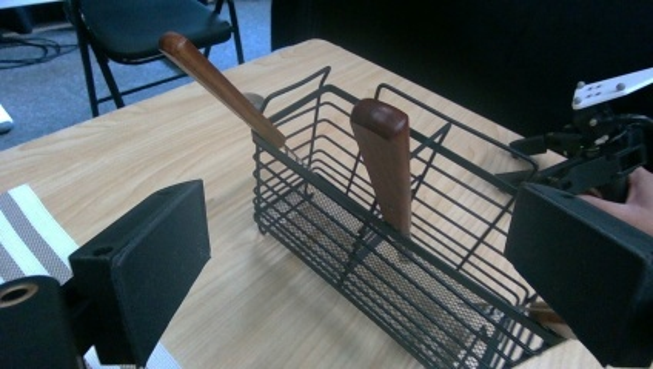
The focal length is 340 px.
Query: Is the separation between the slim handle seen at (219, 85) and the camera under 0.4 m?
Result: yep
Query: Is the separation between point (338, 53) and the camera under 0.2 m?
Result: nope
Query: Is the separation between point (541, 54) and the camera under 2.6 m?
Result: yep
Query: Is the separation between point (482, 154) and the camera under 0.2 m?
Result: nope
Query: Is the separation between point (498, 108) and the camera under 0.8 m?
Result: nope
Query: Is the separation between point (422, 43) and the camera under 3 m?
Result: yep
